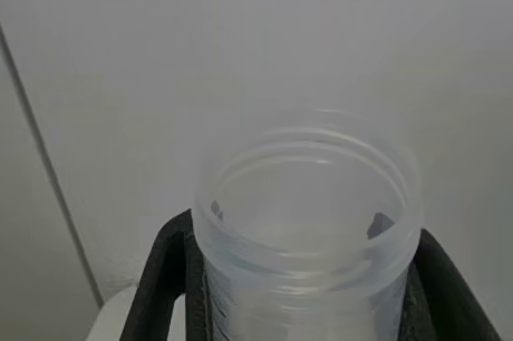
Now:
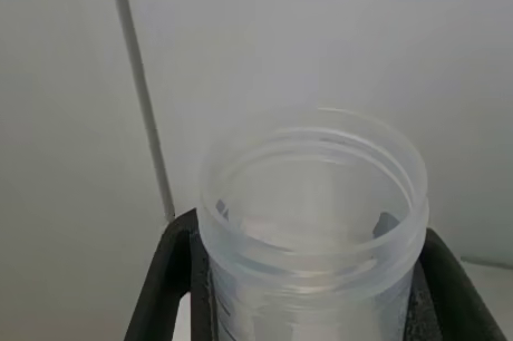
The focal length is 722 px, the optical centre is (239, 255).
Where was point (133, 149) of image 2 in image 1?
[54, 233]
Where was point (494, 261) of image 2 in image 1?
hidden
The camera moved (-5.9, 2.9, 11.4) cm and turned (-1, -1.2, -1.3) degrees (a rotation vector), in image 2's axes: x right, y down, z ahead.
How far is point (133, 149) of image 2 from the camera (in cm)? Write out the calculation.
Match in image 1: (54, 233)
Lens distortion: small
Without the rotation = (54, 233) rotated by (1, 1.2, 1.3) degrees = (71, 217)
Parallax in y = 217 − 149 = 68 px
Pixels from centre = 217 − 255 = -38 px
Depth = (focal length × move down − pixels from centre × move ahead) / parallax = (722 × 2.9 − (-38) × 11.4) / 68 = (2093.8 − (-433.2)) / 68 = 2527 / 68 = 37.2 cm
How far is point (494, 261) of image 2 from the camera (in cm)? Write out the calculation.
Match in image 1: hidden, so can't triangulate
Depth by eye ≈ 35.1 cm
